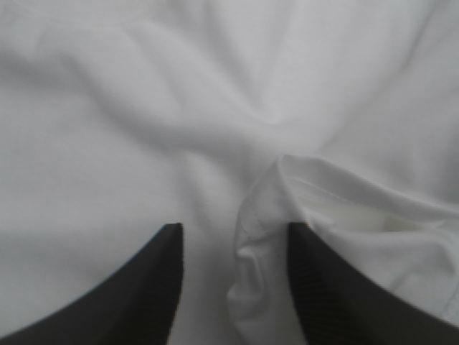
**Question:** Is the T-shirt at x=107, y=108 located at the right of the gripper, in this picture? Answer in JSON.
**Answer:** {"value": false}

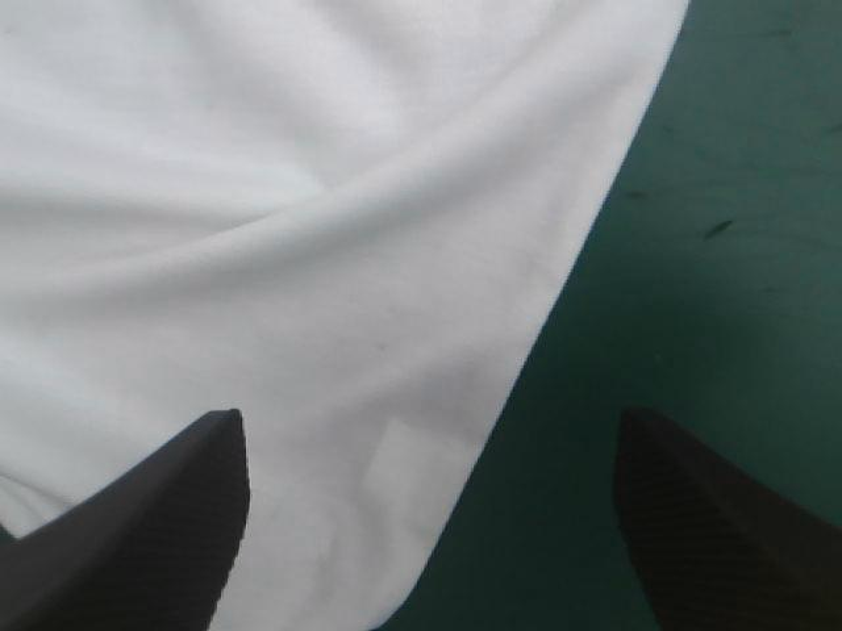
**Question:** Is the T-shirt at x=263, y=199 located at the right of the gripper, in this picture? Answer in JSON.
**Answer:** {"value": false}

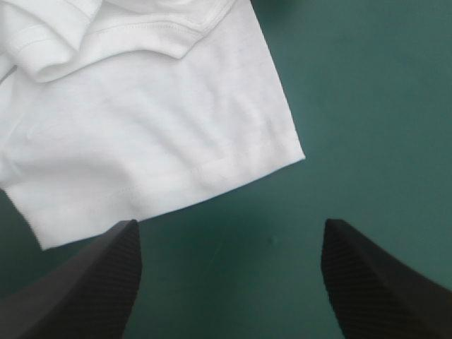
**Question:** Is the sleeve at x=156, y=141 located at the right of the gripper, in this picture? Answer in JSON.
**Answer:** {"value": false}

